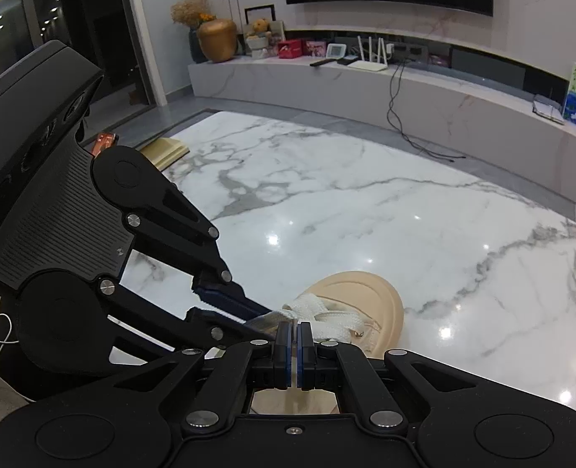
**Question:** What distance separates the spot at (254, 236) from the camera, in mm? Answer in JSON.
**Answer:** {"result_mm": 419}

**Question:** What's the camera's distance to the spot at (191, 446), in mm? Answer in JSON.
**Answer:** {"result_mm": 44}

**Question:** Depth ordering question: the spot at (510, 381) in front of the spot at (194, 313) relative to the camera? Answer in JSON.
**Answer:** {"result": false}

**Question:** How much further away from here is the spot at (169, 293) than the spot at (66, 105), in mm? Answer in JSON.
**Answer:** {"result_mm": 280}

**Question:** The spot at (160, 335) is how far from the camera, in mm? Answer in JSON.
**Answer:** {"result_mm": 133}

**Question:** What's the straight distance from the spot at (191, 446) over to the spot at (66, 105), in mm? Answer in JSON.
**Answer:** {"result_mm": 109}

